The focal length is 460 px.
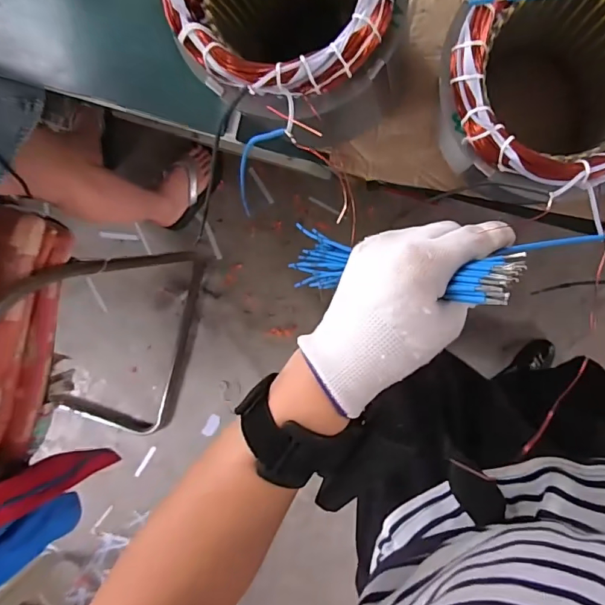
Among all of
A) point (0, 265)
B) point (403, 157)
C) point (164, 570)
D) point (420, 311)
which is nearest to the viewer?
point (420, 311)

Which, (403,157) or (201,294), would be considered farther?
(201,294)

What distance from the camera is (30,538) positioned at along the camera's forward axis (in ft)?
3.293

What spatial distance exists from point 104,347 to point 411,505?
125.4 centimetres

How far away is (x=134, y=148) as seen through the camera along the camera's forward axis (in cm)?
134.6

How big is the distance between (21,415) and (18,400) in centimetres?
3.6

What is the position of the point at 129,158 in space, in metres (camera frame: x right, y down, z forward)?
(-0.446, -0.397, 1.355)

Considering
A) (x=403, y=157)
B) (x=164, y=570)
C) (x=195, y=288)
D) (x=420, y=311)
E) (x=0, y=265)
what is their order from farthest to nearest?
(x=195, y=288) → (x=0, y=265) → (x=403, y=157) → (x=164, y=570) → (x=420, y=311)

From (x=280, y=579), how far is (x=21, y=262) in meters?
1.254

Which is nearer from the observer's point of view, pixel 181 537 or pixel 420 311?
pixel 420 311

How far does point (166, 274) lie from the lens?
137.0 centimetres

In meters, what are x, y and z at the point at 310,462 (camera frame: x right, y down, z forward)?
(0.009, 0.087, 0.262)

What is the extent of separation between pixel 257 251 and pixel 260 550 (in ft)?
3.514

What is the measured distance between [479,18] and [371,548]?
16.57 inches

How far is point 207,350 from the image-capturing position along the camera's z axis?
4.527 feet

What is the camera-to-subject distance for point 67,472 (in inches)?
38.76

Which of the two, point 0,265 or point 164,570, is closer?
point 164,570

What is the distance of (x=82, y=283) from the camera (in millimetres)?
1442

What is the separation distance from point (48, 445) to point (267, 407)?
1.500 meters

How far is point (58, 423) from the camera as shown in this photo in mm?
1588

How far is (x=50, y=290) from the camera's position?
2.913 feet

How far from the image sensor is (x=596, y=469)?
34.4 centimetres

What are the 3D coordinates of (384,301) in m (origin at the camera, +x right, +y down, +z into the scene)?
(0.045, -0.001, 0.238)
